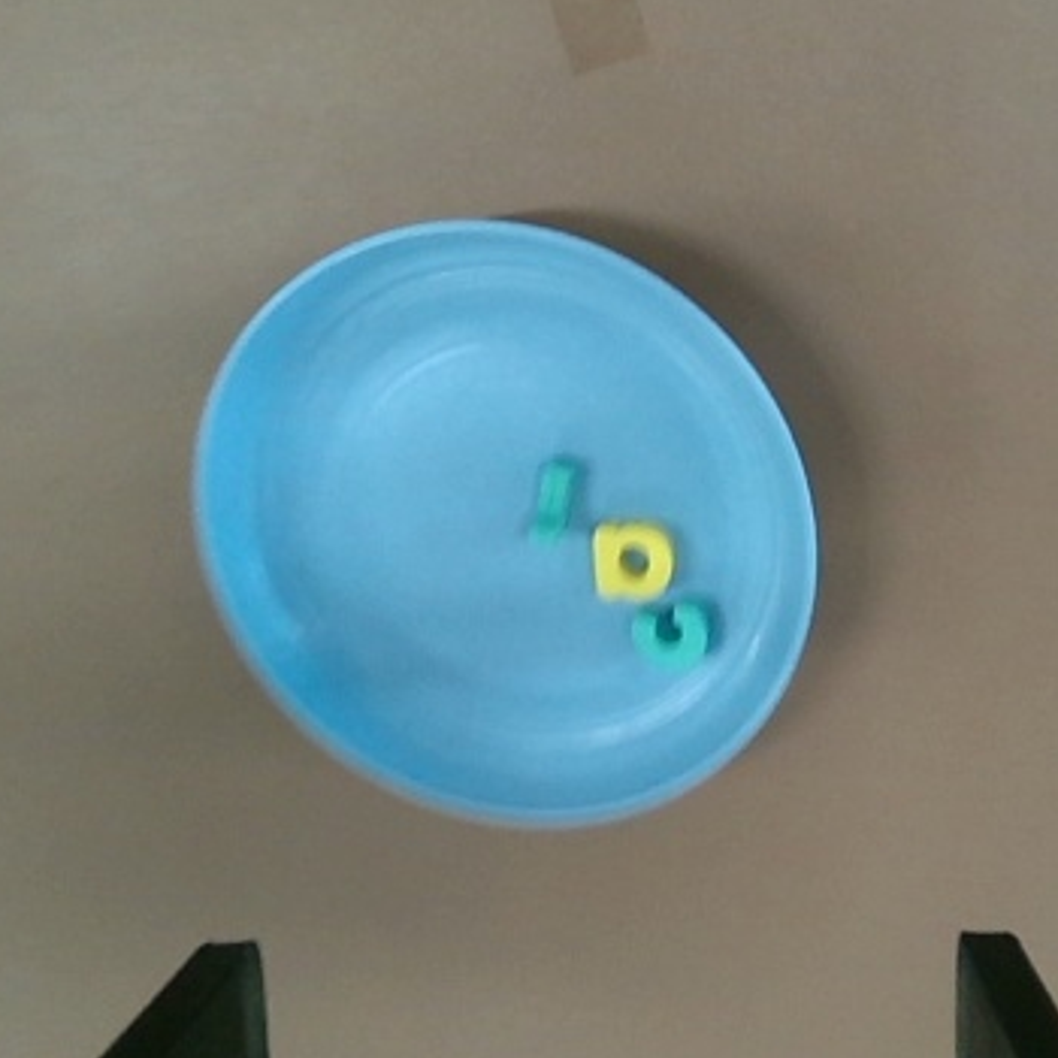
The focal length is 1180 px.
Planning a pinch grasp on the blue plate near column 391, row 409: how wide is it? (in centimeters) 20 cm
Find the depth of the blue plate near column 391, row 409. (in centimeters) 37 cm
